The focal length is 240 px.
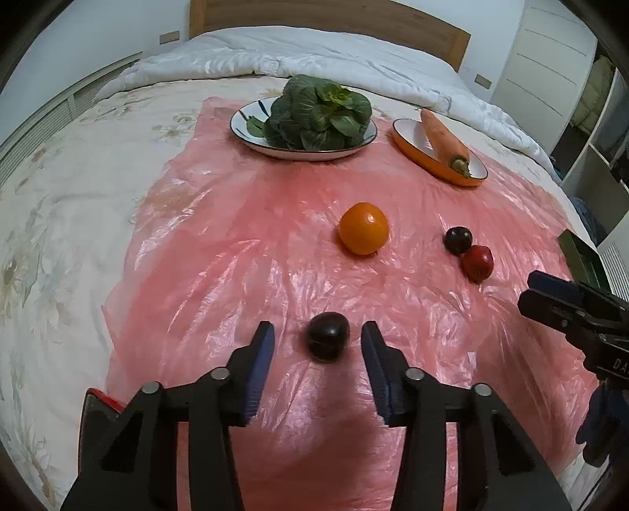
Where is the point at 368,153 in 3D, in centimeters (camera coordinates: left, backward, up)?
(-6.5, -27.4, 14.0)

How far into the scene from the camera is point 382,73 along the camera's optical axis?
0.551 m

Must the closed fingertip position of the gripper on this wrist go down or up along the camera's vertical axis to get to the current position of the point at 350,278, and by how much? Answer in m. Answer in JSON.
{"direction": "up", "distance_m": 0.026}

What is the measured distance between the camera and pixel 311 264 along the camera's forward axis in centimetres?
16.6

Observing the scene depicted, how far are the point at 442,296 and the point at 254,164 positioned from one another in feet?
0.704

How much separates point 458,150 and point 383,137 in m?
0.114

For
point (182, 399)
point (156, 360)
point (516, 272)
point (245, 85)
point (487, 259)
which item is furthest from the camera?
point (245, 85)

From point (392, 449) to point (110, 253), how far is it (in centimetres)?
24.8

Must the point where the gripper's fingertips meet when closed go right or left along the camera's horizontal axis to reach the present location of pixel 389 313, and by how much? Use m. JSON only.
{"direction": "right", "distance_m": 0.051}

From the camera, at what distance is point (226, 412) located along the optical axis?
63mm

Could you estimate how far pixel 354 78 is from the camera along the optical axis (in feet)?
1.567

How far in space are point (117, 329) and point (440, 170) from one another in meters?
0.365

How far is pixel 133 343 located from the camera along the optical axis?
0.103m

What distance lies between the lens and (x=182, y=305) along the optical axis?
0.128 m

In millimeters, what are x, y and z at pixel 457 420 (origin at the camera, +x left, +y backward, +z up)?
(-51, -62, -55)

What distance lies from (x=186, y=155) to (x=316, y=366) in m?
0.253

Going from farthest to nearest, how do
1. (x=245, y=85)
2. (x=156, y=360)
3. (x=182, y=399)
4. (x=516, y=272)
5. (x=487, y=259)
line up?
(x=245, y=85)
(x=516, y=272)
(x=487, y=259)
(x=156, y=360)
(x=182, y=399)

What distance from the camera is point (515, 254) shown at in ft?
0.709

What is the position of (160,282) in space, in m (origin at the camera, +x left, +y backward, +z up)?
(0.100, -0.133, -0.011)

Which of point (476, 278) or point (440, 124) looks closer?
point (476, 278)

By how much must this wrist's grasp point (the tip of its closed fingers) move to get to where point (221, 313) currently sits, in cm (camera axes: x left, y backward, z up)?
(5.5, -0.2, 0.7)

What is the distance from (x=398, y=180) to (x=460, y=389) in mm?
233

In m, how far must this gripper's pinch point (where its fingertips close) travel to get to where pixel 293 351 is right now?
0.019

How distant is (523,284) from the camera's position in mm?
191

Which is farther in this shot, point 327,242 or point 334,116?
point 334,116

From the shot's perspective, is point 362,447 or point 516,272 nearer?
point 362,447

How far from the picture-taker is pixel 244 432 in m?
0.103
